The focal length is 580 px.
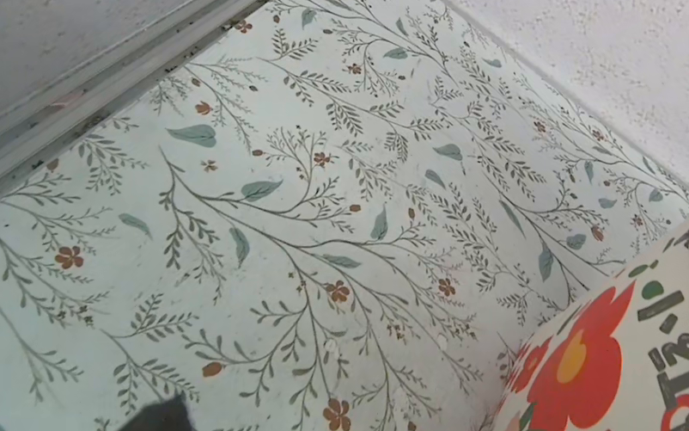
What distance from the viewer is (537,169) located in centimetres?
57.7

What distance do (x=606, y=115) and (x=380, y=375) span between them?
48.2cm

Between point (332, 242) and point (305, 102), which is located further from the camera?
point (305, 102)

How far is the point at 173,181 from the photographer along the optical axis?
0.429 metres

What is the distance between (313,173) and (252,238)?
0.241 ft

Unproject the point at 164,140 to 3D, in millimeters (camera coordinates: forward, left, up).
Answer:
(442, 123, 53)

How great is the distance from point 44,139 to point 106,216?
7.1 cm

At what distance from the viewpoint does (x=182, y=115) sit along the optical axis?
1.498 ft

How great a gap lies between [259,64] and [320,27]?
0.088m

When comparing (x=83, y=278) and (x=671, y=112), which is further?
(x=671, y=112)

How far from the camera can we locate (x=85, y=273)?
15.00 inches

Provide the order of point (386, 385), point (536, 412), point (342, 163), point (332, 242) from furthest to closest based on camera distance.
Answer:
point (342, 163) > point (332, 242) > point (386, 385) > point (536, 412)

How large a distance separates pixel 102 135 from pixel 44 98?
0.281 feet

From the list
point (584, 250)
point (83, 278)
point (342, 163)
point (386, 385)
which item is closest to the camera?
point (83, 278)

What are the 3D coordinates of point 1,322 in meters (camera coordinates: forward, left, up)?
(0.356, 0.172, -0.047)

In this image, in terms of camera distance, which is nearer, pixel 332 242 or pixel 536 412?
pixel 536 412

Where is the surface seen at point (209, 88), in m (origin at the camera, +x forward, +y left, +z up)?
(0.479, 0.104, 0.097)

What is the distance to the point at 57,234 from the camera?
387 millimetres

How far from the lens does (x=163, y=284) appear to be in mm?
393

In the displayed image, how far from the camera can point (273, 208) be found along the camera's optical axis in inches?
17.55

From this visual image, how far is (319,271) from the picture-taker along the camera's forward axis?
0.433 meters

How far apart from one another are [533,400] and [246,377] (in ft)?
0.553

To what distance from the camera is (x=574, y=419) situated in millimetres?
269
